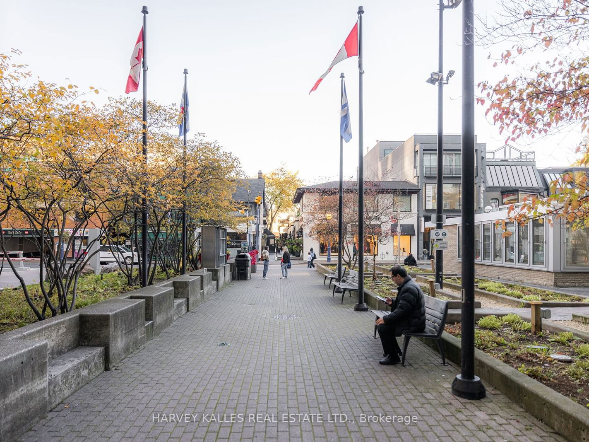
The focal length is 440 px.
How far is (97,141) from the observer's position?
28.4 feet

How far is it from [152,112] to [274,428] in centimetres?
1278

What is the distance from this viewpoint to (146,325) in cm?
772

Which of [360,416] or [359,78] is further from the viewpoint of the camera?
[359,78]

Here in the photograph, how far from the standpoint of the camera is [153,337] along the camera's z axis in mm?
8078

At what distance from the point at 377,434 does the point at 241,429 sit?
127 cm

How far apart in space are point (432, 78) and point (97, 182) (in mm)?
10470

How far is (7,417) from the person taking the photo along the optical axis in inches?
146

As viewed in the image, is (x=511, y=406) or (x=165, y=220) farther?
(x=165, y=220)

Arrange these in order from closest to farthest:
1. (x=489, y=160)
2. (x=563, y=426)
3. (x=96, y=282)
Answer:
(x=563, y=426) < (x=96, y=282) < (x=489, y=160)

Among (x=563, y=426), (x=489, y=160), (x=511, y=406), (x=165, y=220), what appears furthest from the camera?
(x=489, y=160)

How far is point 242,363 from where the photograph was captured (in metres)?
6.41

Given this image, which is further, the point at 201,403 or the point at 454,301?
the point at 454,301

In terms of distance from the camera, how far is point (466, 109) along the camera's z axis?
17.5ft

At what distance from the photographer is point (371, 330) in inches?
356

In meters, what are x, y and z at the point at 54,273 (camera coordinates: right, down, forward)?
(-4.75, 1.03, 8.56)

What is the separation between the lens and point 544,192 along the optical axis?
33223mm

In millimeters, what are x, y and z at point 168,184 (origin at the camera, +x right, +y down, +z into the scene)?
(-3465, -999, 11959)

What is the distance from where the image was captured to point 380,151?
213ft

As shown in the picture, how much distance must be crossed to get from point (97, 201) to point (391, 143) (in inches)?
2291

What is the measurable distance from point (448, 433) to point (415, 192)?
43.2m

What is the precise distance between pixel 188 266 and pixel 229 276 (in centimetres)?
205

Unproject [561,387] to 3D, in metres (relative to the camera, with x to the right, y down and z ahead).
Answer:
(3.01, 1.87, 5.01)
